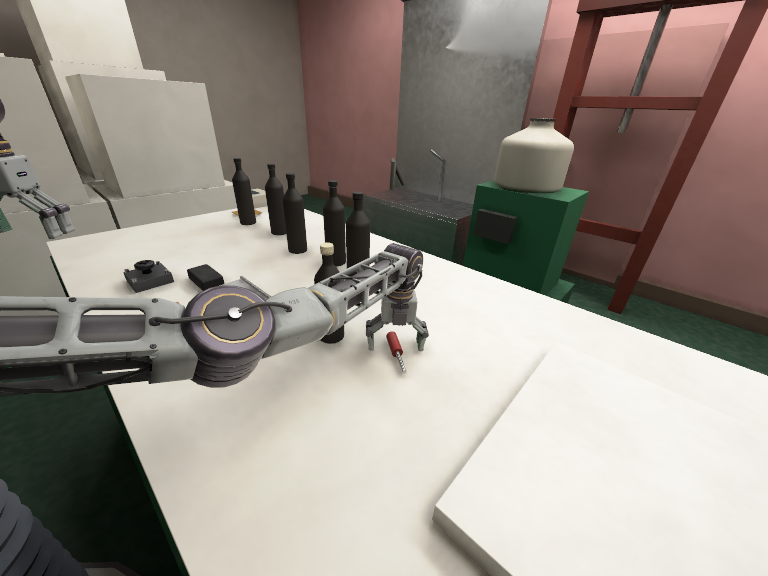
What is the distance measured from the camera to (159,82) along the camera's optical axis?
213.1 cm

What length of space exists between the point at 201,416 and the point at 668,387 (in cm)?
101.2

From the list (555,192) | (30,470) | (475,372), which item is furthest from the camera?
(555,192)

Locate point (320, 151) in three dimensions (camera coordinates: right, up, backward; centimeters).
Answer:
(-104.6, 224.9, -526.4)

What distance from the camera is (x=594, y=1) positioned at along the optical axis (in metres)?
2.072

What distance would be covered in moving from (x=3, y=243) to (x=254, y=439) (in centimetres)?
242.4

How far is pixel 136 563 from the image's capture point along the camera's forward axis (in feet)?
3.577

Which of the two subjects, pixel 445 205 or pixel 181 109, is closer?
pixel 181 109

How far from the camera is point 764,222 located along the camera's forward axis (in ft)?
7.444

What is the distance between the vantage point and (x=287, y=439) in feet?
1.914

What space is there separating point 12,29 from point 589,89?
510.5cm

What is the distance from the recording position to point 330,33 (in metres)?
4.314

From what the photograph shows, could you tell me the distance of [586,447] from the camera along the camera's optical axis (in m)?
0.547

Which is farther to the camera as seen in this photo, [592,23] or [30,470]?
[592,23]

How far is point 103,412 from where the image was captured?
63.34 inches

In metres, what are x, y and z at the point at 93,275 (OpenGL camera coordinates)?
(-0.995, 0.043, -1.095)

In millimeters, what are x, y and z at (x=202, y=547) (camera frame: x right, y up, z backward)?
(-248, -355, -437)

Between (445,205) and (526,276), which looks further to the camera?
(445,205)

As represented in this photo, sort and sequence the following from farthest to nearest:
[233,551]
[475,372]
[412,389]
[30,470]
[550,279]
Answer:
[550,279]
[30,470]
[475,372]
[412,389]
[233,551]

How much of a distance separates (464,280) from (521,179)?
1.213 m

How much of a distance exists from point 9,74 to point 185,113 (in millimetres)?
831

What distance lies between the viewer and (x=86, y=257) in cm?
121.6

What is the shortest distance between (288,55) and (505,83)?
350.1 centimetres
